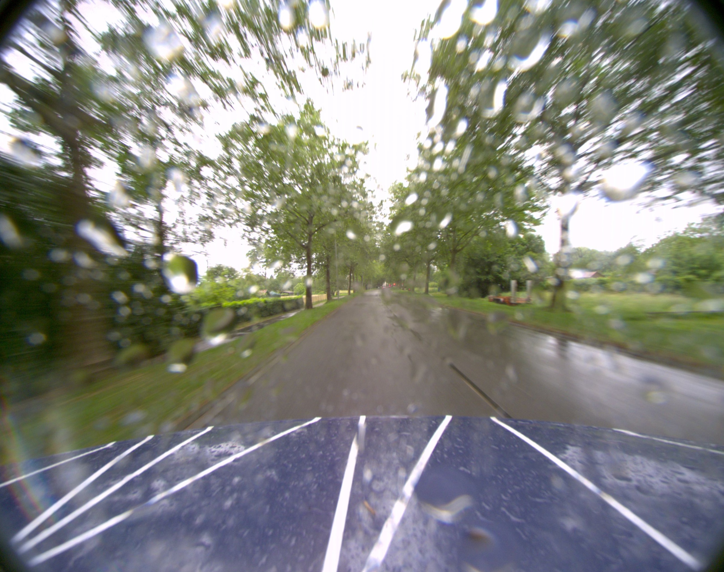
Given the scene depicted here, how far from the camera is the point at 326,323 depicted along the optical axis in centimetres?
1201

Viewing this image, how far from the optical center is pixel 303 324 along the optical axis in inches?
439

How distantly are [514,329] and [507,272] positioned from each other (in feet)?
94.4

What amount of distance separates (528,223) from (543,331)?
71.0 feet

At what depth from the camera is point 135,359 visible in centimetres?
1001

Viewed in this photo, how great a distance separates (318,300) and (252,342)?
4381cm

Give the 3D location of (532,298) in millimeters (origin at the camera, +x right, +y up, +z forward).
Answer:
(15993, -955, 24056)

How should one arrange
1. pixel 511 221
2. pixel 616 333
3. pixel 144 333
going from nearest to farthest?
pixel 616 333 → pixel 144 333 → pixel 511 221

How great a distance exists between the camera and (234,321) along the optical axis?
20918 millimetres

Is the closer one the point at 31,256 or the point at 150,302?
the point at 31,256

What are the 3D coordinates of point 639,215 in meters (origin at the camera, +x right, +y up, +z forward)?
(13.64, 3.62, 12.55)

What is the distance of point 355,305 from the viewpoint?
23439 millimetres

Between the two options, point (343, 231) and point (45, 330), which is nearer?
point (45, 330)

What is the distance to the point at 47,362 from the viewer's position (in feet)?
25.4

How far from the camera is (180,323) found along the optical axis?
49.9 feet

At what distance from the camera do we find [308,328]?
1014cm

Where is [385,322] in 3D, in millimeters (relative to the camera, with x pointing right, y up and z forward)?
(995, -1525, 11424)

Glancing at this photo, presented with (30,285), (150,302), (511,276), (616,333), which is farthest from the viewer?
(511,276)

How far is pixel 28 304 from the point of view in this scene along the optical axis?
7.48 metres

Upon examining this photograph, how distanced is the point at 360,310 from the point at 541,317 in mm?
10759

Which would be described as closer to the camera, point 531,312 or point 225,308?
point 531,312

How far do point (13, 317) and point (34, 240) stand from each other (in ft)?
7.70

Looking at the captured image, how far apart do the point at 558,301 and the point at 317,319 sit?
37.8 feet
